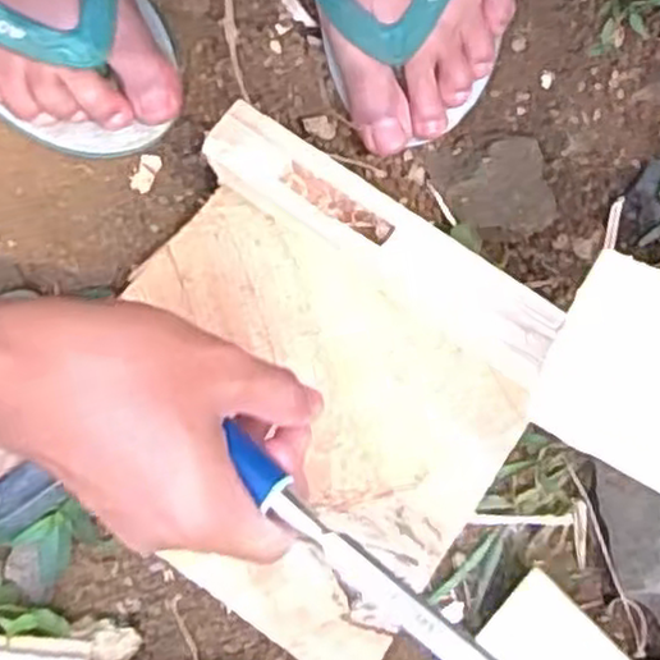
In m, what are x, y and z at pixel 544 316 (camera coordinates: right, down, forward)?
(0.097, -0.006, 0.406)

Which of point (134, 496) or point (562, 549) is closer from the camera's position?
point (134, 496)

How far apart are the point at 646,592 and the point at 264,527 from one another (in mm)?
221

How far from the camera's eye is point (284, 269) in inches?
18.80

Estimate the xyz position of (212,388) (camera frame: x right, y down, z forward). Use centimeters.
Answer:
(-4.0, 2.0, 33.1)

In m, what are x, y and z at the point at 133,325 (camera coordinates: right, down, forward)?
(-0.065, -0.002, 0.320)

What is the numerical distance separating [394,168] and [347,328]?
9.4 cm

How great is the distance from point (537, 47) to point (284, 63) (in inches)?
5.53

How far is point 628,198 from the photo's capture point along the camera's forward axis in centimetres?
48.6

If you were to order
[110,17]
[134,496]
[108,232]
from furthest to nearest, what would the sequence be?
[108,232] → [110,17] → [134,496]

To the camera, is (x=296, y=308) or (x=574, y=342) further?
(x=296, y=308)

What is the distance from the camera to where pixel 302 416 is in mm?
373

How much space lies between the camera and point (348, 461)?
46.4 centimetres

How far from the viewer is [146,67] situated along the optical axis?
470 millimetres

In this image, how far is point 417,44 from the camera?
46.1cm

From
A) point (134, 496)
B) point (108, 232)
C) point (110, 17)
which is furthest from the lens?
point (108, 232)

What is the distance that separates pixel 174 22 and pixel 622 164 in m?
0.257

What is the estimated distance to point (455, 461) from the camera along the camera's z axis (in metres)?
0.468

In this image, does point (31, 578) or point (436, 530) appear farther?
point (31, 578)

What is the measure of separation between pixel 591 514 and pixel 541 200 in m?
0.168

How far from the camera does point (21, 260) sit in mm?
507

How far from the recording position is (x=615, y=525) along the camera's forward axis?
46.1 cm

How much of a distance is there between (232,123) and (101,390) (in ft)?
0.555
